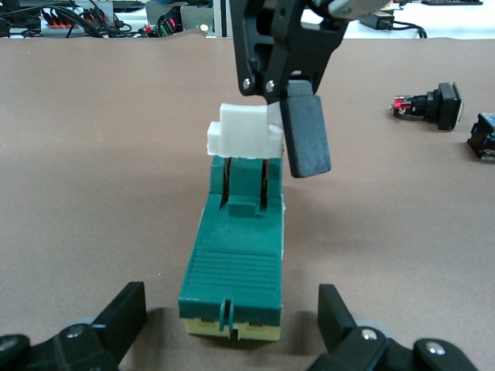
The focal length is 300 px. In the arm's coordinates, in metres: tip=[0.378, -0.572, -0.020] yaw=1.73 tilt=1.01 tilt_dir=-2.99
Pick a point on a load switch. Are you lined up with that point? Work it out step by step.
Load switch: at (236, 255)
Spot straight below the gripper: (231, 302)
Error right in the image ≈ 0.004 m
Error up in the image ≈ 0.000 m
Image right, in the arm's axes = (cos(yaw), sin(yaw)) = (cos(1.73), sin(1.73)) = (-0.159, 0.987)
Image up, in the arm's axes = (-sin(yaw), cos(yaw)) = (-0.987, -0.159)
Move = error right × image right + error up × image up = 0.004 × (-0.159, 0.987) + 0.000 × (-0.987, -0.159) = (-0.001, 0.004) m
New position = tip + move = (0.378, -0.572) + (-0.001, 0.004) = (0.377, -0.568) m
Distance to move = √((-0.001)² + 0.004²) = 0.004 m
Lined up (within 0.02 m)? 0.004 < 0.02, so yes
